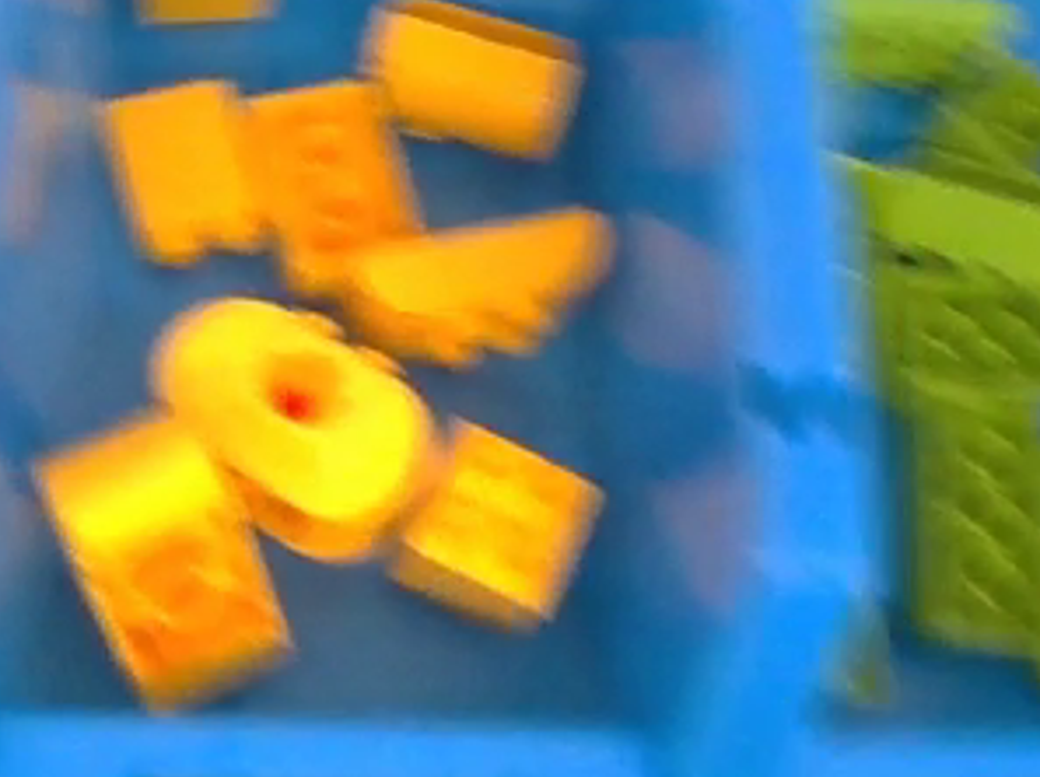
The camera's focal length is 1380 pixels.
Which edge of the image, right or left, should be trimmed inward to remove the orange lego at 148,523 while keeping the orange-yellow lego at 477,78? left
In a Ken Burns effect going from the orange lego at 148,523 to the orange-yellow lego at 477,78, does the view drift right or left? right
